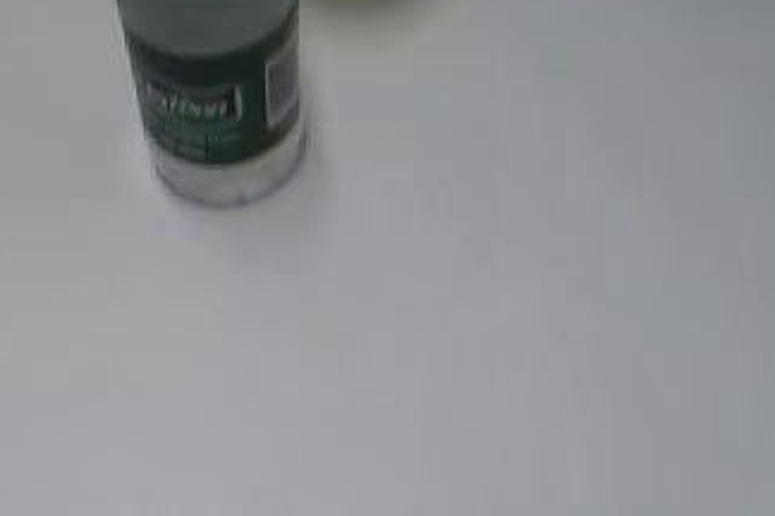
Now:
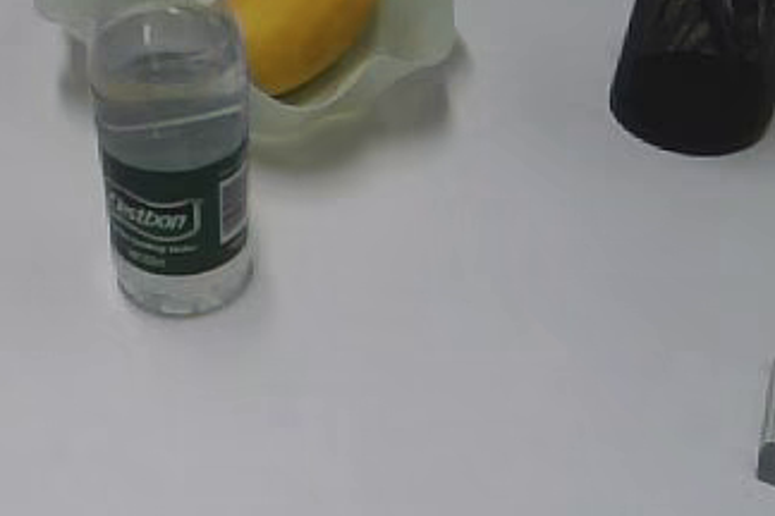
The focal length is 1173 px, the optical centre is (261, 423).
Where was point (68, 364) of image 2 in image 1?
[99, 268]
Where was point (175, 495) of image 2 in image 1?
[225, 432]
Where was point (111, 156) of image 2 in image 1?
[135, 35]
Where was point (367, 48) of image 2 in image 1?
out of view
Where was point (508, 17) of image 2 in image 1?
out of view
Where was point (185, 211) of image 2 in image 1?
[225, 98]
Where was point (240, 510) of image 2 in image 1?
[296, 450]
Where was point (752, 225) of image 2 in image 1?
out of view
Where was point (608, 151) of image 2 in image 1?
out of view
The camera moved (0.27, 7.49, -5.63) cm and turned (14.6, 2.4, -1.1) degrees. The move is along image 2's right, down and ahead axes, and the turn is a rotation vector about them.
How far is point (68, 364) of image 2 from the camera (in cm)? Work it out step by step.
In image 1: (99, 268)
Lens distortion: small
With the camera's turn undone = (99, 268) rotated by (-14.6, -2.4, 1.1) degrees = (49, 565)
Parallax in y = 565 - 364 = 201 px
Pixels from centre = 565 - 423 = 142 px
Depth = (focal length * move down - pixels from centre * move ahead) / parallax = (1173 * 7.49 - 142 * (-5.63)) / 201 = (8785.77 - (-799.46)) / 201 = 9585.23 / 201 = 47.7 cm
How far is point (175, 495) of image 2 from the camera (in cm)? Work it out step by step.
In image 1: (225, 432)
Lens distortion: small
With the camera's turn undone = (225, 432) rotated by (-14.6, -2.4, 1.1) degrees = (170, 737)
Parallax in y = 737 - 495 = 242 px
Pixels from centre = 737 - 423 = 314 px
Depth = (focal length * move down - pixels from centre * move ahead) / parallax = (1173 * 7.49 - 314 * (-5.63)) / 242 = (8785.77 - (-1767.82)) / 242 = 10553.59 / 242 = 43.6 cm
